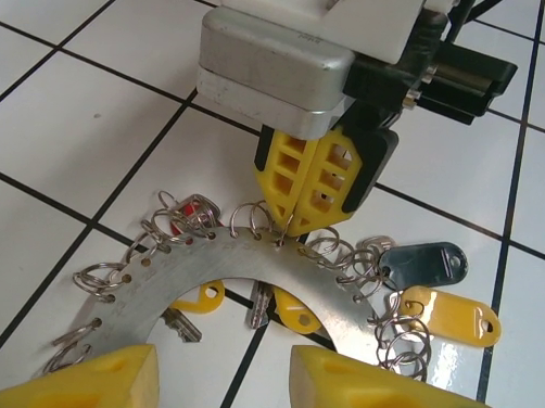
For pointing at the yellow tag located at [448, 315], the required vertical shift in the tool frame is down.
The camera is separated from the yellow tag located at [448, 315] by 20.4 centimetres.
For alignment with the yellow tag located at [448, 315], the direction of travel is right.
